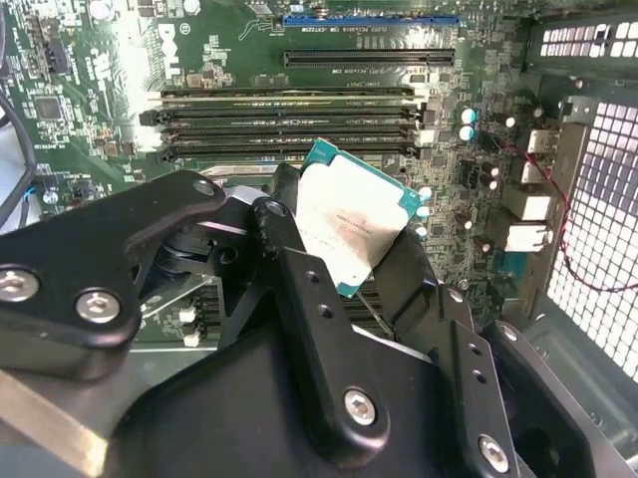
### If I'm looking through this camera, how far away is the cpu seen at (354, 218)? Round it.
14 centimetres.

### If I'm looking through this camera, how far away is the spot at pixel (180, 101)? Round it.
21 centimetres.

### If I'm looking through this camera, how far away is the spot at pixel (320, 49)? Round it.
21 centimetres.

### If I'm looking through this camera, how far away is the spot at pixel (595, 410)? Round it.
18 centimetres.

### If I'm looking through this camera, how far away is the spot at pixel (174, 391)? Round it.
6 centimetres.

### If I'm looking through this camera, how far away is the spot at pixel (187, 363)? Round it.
27 centimetres.

